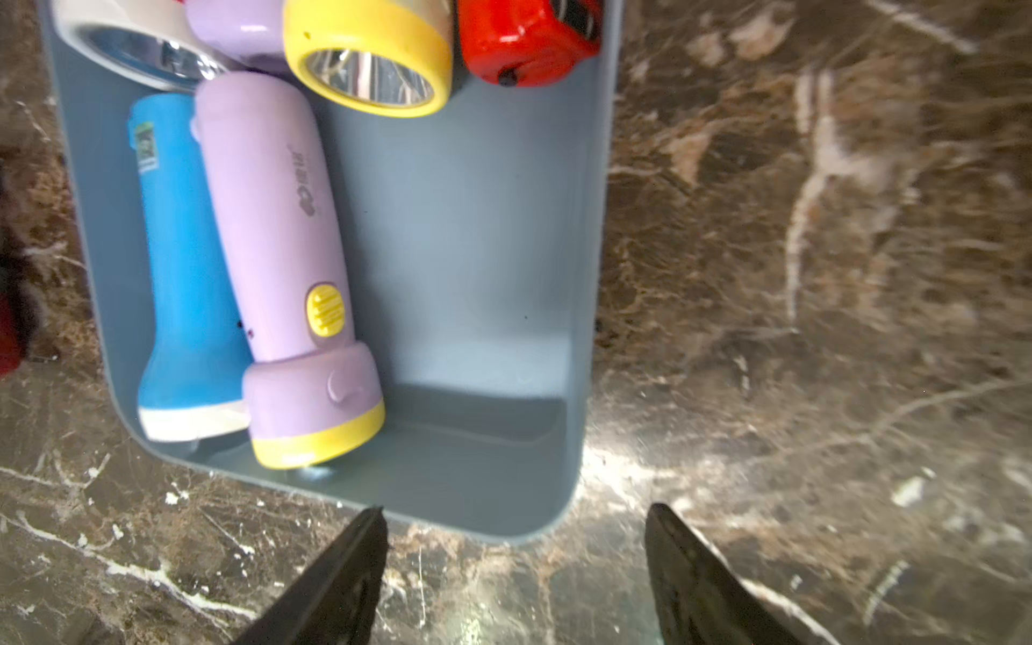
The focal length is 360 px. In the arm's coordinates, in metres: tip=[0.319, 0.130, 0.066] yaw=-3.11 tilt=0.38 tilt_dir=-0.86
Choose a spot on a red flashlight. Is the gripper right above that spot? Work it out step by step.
Red flashlight: at (524, 38)
Where the gripper would land: (549, 430)
Gap right in the image: about -0.002 m
Gap up in the image: about 0.116 m
Image right, in the arm's axes = (cos(yaw), sin(yaw)) = (cos(-3.11), sin(-3.11)) = (-1.000, -0.032)
Image up, in the arm's axes = (-sin(yaw), cos(yaw)) = (0.032, -1.000)
Move = gap right * image right + gap up * image up = -0.002 * (-1.000, -0.032) + 0.116 * (0.032, -1.000) = (0.006, -0.116) m
Target = tip + move = (0.319, 0.130) + (0.006, -0.116) = (0.325, 0.014) m
Distance to move = sqrt(0.006^2 + (-0.116)^2) = 0.116 m
Lined up (within 0.02 m)? 0.116 >= 0.02, so no
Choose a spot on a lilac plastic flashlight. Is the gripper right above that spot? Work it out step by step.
Lilac plastic flashlight: at (313, 397)
Where the gripper would land: (549, 430)
Gap right in the image: about -0.075 m
Gap up in the image: about 0.019 m
Image right, in the arm's axes = (cos(yaw), sin(yaw)) = (cos(-3.11), sin(-3.11)) = (-1.000, -0.032)
Image up, in the arm's axes = (-sin(yaw), cos(yaw)) = (0.032, -1.000)
Move = gap right * image right + gap up * image up = -0.075 * (-1.000, -0.032) + 0.019 * (0.032, -1.000) = (0.076, -0.017) m
Target = tip + move = (0.319, 0.130) + (0.076, -0.017) = (0.395, 0.113) m
Distance to move = sqrt(0.076^2 + (-0.017)^2) = 0.078 m
Lined up (within 0.02 m)? 0.078 >= 0.02, so no
